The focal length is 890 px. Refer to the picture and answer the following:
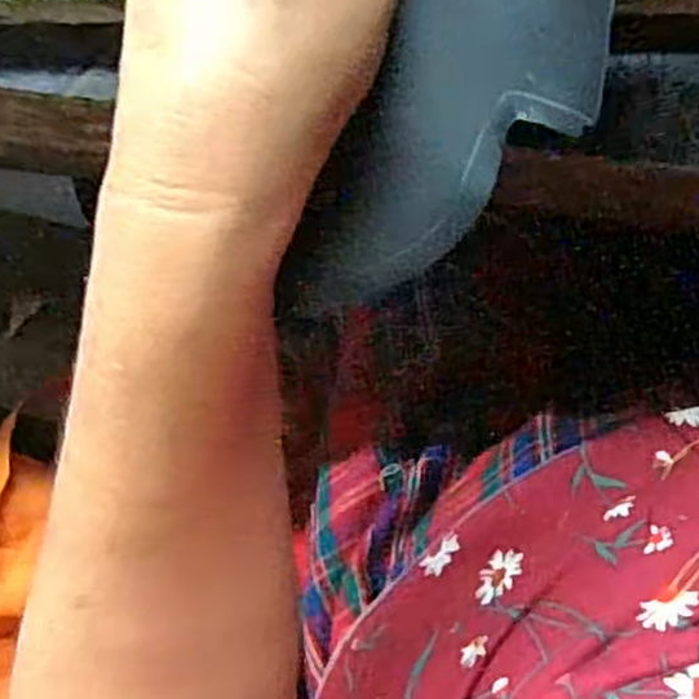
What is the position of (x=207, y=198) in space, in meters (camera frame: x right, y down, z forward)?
(-0.030, -0.034, 0.204)

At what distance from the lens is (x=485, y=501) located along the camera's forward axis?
354 millimetres

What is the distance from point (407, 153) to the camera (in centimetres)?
25.2

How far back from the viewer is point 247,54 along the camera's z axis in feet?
0.64

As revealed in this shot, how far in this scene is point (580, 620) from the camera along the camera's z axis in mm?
290

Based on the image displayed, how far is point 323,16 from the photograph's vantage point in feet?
0.67

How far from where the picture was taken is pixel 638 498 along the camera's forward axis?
307 millimetres

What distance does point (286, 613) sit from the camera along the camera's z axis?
288mm

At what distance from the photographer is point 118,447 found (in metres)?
0.23

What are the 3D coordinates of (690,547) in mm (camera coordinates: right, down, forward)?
(115, 66, 285)

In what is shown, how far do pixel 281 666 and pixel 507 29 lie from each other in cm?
20.5

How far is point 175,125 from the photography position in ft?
0.67

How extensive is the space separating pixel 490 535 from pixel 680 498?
7.5cm

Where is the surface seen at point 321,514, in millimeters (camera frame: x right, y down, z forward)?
(-11, 81, 445)

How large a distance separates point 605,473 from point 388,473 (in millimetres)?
134
